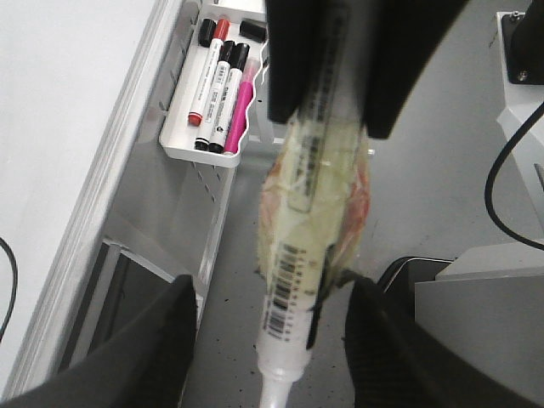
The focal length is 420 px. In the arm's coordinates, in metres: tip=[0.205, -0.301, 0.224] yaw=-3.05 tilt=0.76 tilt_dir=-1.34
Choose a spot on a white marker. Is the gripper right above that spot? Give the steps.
White marker: pixel (239, 57)
Spot straight below the gripper: (271, 306)
Offset right in the picture ≈ -0.067 m
Offset up in the picture ≈ 0.308 m
Picture right, in the arm's axes = (cos(yaw), sin(yaw)) = (cos(-3.05), sin(-3.05)) = (-0.996, -0.091)
Picture up, in the arm's axes = (-sin(yaw), cos(yaw)) = (0.091, -0.996)
Move = offset right × picture right + offset up × picture up = -0.067 × (-0.996, -0.091) + 0.308 × (0.091, -0.996) = (0.095, -0.301) m
Goal = tip + move = (0.205, -0.301) + (0.095, -0.301) = (0.300, -0.602) m
Length of the move = √(0.095² + (-0.301)²) = 0.316 m
Lined up (within 0.02 m)? 0.316 ≥ 0.02, so no
